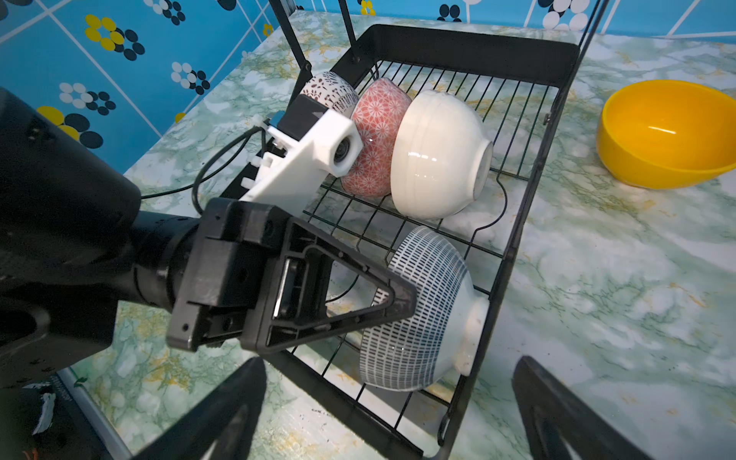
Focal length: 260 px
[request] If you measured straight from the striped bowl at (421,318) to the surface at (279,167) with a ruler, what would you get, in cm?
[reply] Roughly 12.0 centimeters
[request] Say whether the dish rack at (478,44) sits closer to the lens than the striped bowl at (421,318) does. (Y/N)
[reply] N
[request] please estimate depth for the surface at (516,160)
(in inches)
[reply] Roughly 12.4 inches
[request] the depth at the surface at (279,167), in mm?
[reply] Roughly 157 millimeters
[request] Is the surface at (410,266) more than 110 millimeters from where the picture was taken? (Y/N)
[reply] Y
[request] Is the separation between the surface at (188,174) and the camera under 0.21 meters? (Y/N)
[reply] N
